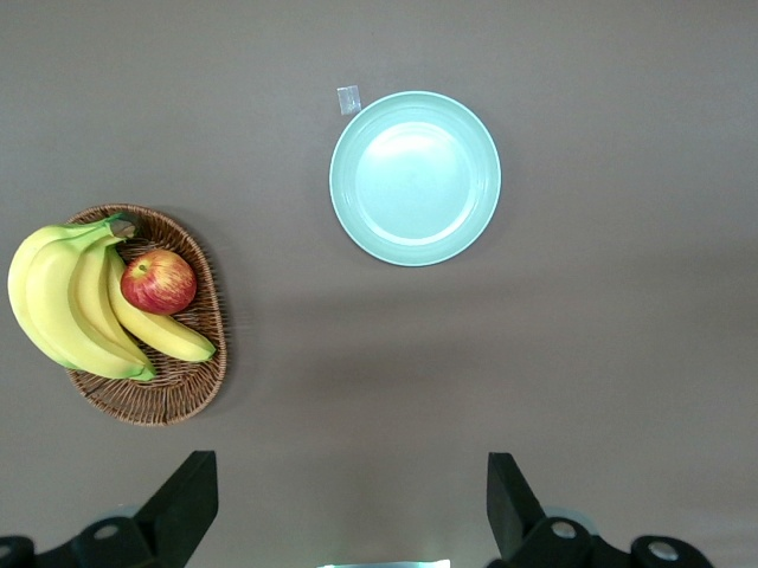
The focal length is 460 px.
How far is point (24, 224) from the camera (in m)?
0.55
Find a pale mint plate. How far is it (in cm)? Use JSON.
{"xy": [413, 178], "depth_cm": 54.6}
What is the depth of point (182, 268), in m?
0.52
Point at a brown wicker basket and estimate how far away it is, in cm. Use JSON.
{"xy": [178, 397], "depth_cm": 59.1}
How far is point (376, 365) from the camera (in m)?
0.60
